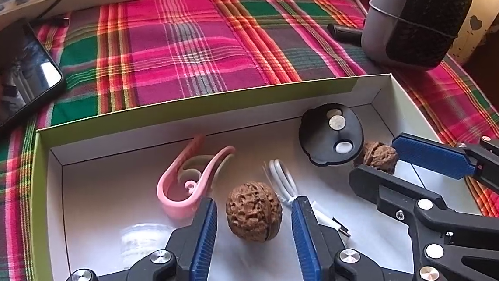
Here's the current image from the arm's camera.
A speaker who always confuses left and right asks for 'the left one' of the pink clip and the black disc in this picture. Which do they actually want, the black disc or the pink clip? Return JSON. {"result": "the black disc"}
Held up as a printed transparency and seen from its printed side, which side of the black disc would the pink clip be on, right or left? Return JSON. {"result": "left"}
